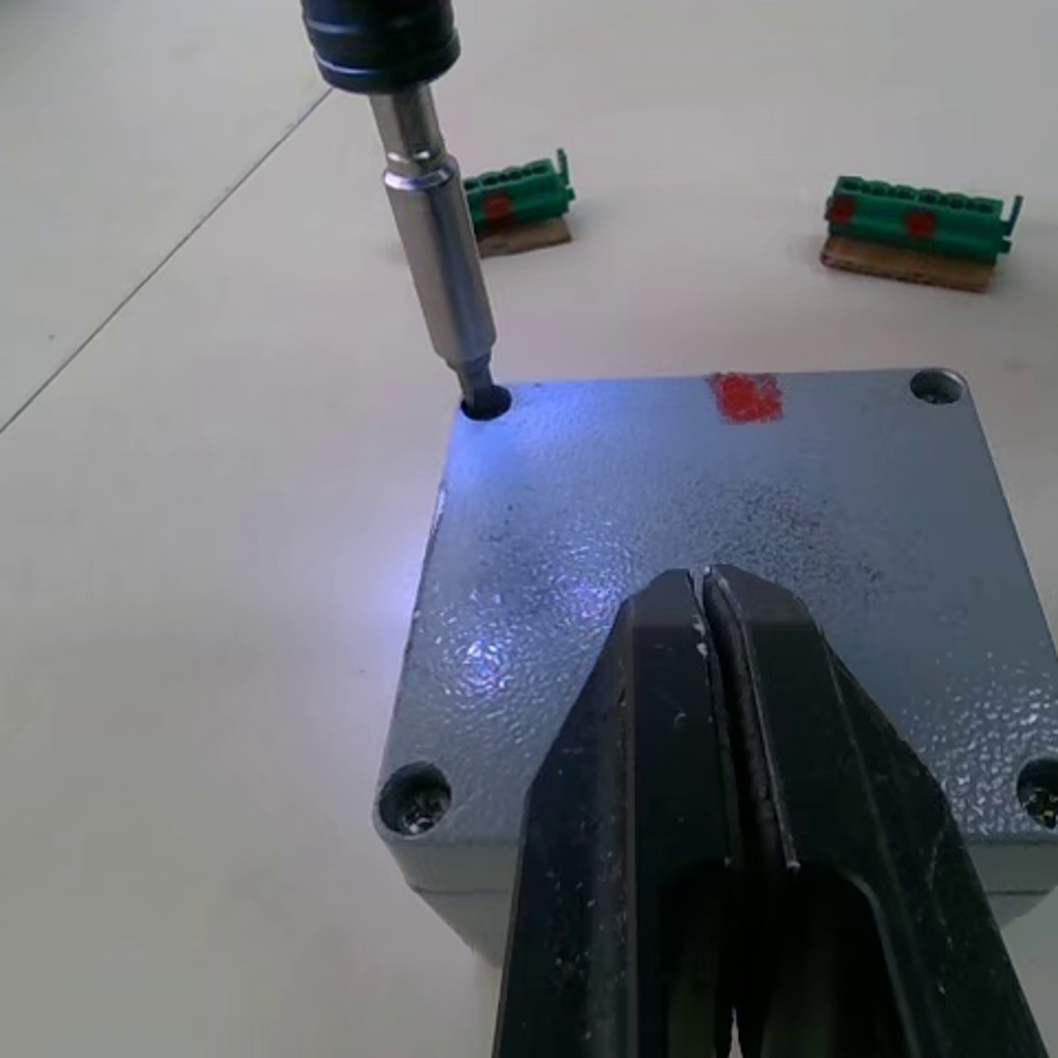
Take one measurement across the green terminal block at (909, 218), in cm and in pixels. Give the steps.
Physical span ≈ 4.5 cm
Edge pixels: (828, 208), (1010, 231)
Span in the image = sqrt((1010 - 828)^2 + (231 - 208)^2) = 183 px
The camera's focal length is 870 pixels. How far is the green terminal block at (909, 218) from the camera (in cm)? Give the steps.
Depth = focal length * physical span / span in the image = 870 * 4.5 / 183 = 21.4 cm
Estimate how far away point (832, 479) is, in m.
0.120
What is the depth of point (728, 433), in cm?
12.7
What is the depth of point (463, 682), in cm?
10.2
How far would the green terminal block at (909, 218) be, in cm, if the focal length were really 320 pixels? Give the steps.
Depth = focal length * physical span / span in the image = 320 * 4.5 / 183 = 7.9 cm
